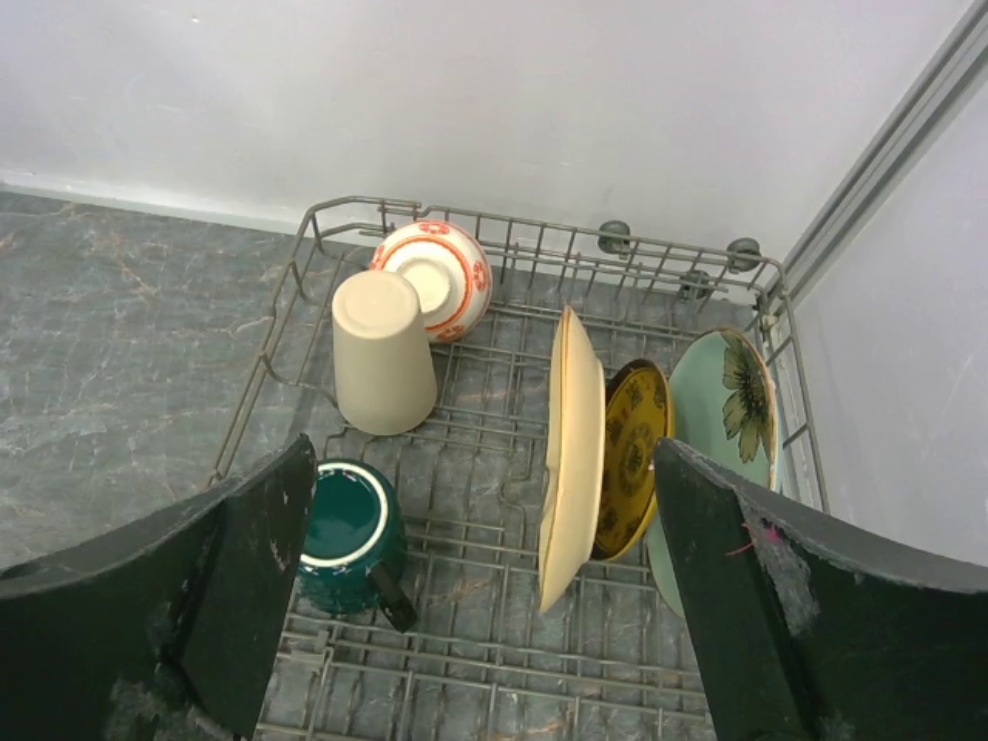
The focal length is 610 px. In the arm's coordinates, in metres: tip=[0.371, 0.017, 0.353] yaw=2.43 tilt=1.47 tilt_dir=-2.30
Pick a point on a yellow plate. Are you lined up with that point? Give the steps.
Yellow plate: pixel (639, 416)
Spot straight below the gripper: (443, 672)
Offset right in the picture: about 0.141 m
Offset up in the picture: about 0.165 m
Picture right, in the arm's axes = (cos(yaw), sin(yaw)) = (cos(2.43), sin(2.43)) = (-0.757, 0.653)
Picture up, in the arm's axes = (-sin(yaw), cos(yaw)) = (-0.653, -0.757)
Move = offset right * picture right + offset up * picture up = 0.141 * (-0.757, 0.653) + 0.165 * (-0.653, -0.757) = (-0.214, -0.033) m
New position = tip + move = (0.371, 0.017) + (-0.214, -0.033) = (0.157, -0.016) m
Length of the move = sqrt((-0.214)^2 + (-0.033)^2) = 0.217 m
Lined up (within 0.02 m)? 0.217 >= 0.02, so no
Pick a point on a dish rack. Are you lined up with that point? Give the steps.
Dish rack: pixel (602, 667)
Spot straight below the gripper: (443, 672)
Offset right in the picture: about 0.115 m
Offset up in the picture: about 0.003 m
Picture right, in the arm's axes = (cos(yaw), sin(yaw)) = (cos(2.43), sin(2.43)) = (-0.757, 0.653)
Picture up, in the arm's axes = (-sin(yaw), cos(yaw)) = (-0.653, -0.757)
Move = offset right * picture right + offset up * picture up = 0.115 * (-0.757, 0.653) + 0.003 * (-0.653, -0.757) = (-0.089, 0.073) m
New position = tip + move = (0.371, 0.017) + (-0.089, 0.073) = (0.282, 0.090) m
Length of the move = sqrt((-0.089)^2 + 0.073^2) = 0.115 m
Lined up (within 0.02 m)? 0.115 >= 0.02, so no
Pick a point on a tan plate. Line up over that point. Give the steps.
Tan plate: pixel (575, 451)
Spot straight below the gripper: (443, 672)
Offset right in the picture: about 0.060 m
Offset up in the picture: about 0.077 m
Picture right, in the arm's axes = (cos(yaw), sin(yaw)) = (cos(2.43), sin(2.43)) = (-0.757, 0.653)
Picture up, in the arm's axes = (-sin(yaw), cos(yaw)) = (-0.653, -0.757)
Move = offset right * picture right + offset up * picture up = 0.060 * (-0.757, 0.653) + 0.077 * (-0.653, -0.757) = (-0.096, -0.019) m
New position = tip + move = (0.371, 0.017) + (-0.096, -0.019) = (0.275, -0.002) m
Length of the move = sqrt((-0.096)^2 + (-0.019)^2) = 0.098 m
Already lined up (within 0.02 m)? 0.098 >= 0.02, so no
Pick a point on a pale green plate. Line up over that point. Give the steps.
Pale green plate: pixel (721, 386)
Spot straight below the gripper: (443, 672)
Offset right in the picture: about 0.187 m
Offset up in the picture: about 0.166 m
Picture right, in the arm's axes = (cos(yaw), sin(yaw)) = (cos(2.43), sin(2.43)) = (-0.757, 0.653)
Picture up, in the arm's axes = (-sin(yaw), cos(yaw)) = (-0.653, -0.757)
Move = offset right * picture right + offset up * picture up = 0.187 * (-0.757, 0.653) + 0.166 * (-0.653, -0.757) = (-0.250, -0.004) m
New position = tip + move = (0.371, 0.017) + (-0.250, -0.004) = (0.121, 0.013) m
Length of the move = sqrt((-0.250)^2 + (-0.004)^2) = 0.250 m
Already lined up (within 0.02 m)? 0.250 >= 0.02, so no
